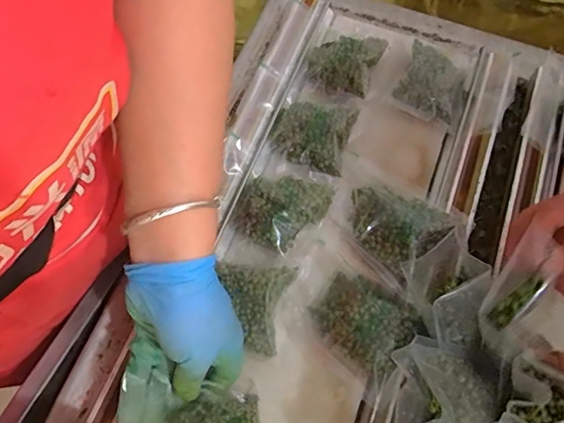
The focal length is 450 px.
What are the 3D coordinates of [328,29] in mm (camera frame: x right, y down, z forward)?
(53, -210, 513)

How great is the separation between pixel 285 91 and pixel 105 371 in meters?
0.328

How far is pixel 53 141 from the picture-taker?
0.641 ft

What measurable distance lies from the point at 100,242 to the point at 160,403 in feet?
0.445

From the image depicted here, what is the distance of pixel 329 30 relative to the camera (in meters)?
0.512

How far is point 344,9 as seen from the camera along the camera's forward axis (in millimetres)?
563

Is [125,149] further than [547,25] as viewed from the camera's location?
No

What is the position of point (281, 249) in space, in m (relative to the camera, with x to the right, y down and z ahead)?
(-0.001, 0.035, 0.409)

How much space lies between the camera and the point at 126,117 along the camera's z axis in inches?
11.14

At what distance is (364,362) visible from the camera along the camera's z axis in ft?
1.171

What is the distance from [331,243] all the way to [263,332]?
10.7cm

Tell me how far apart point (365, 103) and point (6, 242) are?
0.355 meters

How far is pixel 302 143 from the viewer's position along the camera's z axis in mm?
446

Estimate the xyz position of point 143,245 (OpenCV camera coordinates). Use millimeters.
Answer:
(-90, 22, 291)

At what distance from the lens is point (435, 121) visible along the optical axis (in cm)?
47.2

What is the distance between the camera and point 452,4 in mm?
793

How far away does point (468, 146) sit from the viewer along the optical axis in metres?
0.470

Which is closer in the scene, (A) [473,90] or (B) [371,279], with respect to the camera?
(B) [371,279]

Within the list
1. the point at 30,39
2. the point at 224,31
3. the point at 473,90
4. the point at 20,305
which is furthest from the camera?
the point at 473,90

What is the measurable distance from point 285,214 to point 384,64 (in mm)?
212

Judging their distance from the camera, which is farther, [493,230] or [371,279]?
[493,230]

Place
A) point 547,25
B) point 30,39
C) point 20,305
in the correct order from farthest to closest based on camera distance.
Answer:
1. point 547,25
2. point 20,305
3. point 30,39

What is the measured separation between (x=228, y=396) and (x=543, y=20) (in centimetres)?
80.6
